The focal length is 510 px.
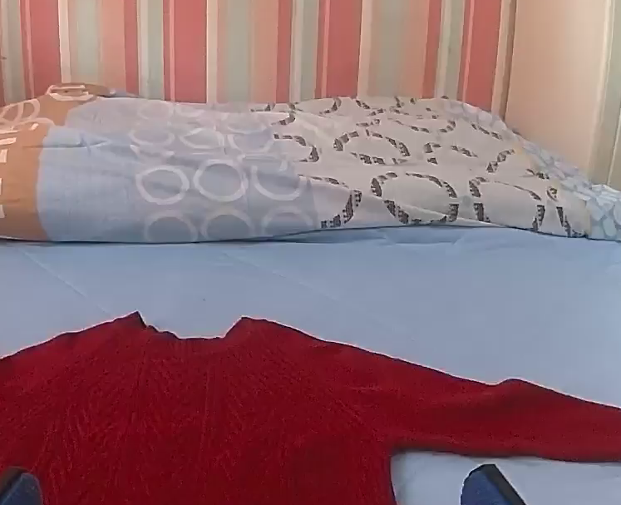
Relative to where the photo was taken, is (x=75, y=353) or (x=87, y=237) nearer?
(x=75, y=353)

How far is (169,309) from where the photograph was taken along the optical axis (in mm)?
688

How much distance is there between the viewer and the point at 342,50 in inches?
68.40

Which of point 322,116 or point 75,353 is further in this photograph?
point 322,116

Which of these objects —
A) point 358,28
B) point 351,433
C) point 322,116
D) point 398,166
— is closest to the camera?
point 351,433

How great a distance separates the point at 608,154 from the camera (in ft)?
4.362

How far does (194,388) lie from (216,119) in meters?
0.773

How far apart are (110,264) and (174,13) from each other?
3.920 feet

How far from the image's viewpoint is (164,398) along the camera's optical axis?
49.9cm

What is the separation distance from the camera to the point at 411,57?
5.806 feet

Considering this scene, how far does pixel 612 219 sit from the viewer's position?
105.5 centimetres

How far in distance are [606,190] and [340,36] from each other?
1.039 meters

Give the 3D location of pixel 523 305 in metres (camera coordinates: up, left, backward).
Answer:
(-0.074, -0.338, -0.761)

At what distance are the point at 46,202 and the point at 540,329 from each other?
853 millimetres

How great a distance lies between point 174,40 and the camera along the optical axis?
65.23 inches

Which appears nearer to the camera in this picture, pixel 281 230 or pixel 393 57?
pixel 281 230

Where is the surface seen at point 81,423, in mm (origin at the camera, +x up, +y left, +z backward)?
(-167, 227, -453)

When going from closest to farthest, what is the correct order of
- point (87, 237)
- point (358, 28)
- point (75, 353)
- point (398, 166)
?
point (75, 353) < point (87, 237) < point (398, 166) < point (358, 28)

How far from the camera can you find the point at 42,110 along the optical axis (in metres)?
1.312

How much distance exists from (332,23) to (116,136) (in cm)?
106.0

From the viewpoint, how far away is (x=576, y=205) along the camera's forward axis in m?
1.027

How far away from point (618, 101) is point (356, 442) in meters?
1.337

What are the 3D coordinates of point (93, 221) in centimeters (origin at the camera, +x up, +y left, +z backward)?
(6.3, 38.1, -85.4)
